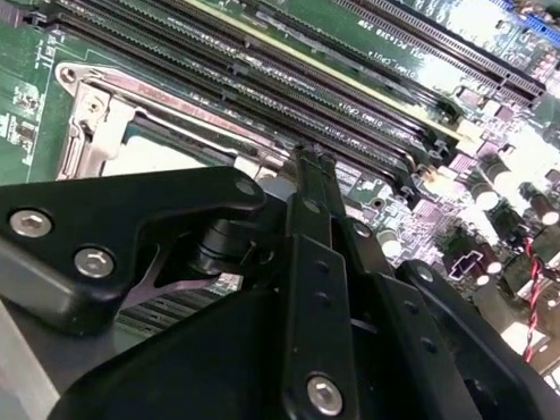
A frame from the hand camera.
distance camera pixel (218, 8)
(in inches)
~5.5 inches
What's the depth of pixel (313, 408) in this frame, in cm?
~6.1 centimetres
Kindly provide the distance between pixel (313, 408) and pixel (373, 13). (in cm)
~11.7 centimetres
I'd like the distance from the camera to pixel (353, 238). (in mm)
~120 millimetres
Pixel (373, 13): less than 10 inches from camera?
Yes
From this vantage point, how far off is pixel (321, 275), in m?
~0.090 metres
